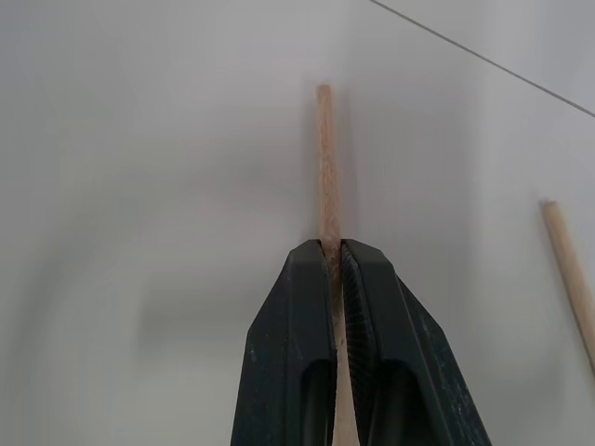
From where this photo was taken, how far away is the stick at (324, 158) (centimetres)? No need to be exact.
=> 11 cm.
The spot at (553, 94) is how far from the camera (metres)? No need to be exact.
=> 0.13 m.
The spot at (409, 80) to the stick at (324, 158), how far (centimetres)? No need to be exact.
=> 4 cm.
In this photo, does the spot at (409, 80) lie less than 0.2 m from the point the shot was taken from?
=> Yes.
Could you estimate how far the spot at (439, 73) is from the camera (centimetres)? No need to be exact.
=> 12 cm.
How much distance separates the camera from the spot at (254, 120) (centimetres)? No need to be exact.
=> 11 cm.
